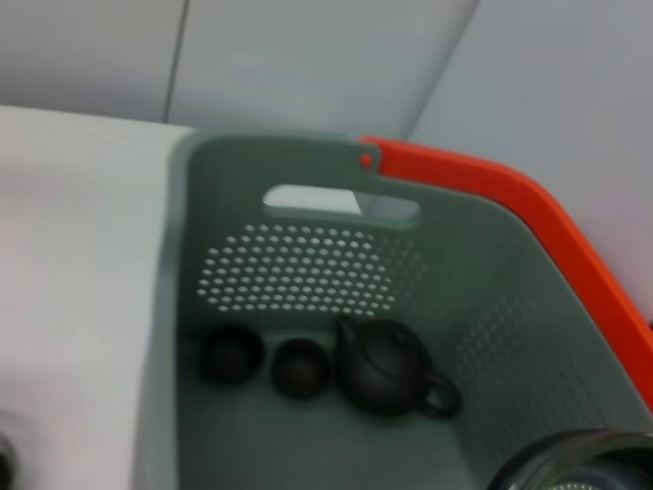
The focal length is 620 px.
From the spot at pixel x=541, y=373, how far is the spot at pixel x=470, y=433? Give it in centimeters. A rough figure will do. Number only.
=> 9
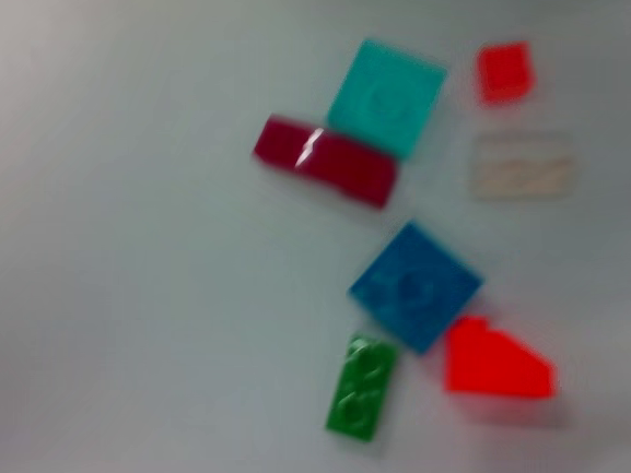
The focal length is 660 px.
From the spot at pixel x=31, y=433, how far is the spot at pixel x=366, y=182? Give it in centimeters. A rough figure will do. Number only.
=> 14
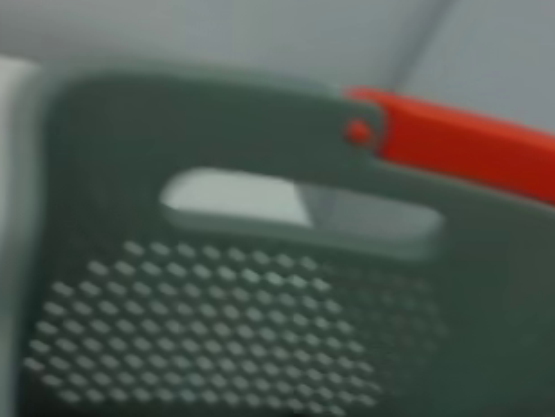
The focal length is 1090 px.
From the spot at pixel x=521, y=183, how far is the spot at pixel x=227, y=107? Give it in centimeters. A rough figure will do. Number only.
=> 12
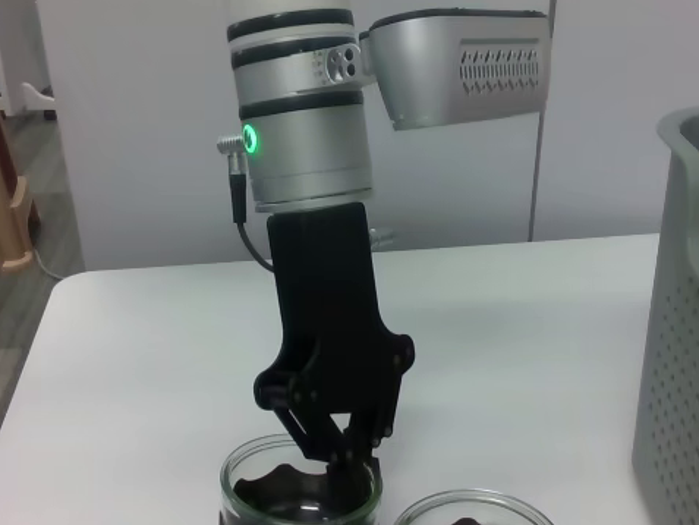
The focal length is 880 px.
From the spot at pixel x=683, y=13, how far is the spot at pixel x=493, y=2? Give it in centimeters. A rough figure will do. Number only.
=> 15
